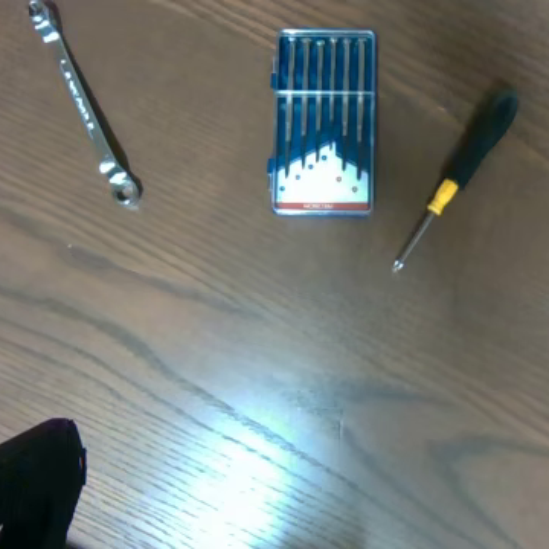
Would the hand remain short of the black-and-yellow screwdriver at (493, 121) following a 17 cm forward move along its axis? (Y/N)
=> Y
Going 10 cm along the direction the fingers point: short of the silver wrench at (127, 191) still? (Y/N)
=> Y
Measure the sideways offset of the silver wrench at (127, 191) from the jaws. Use centimetres. Positive means right.
=> -14.3
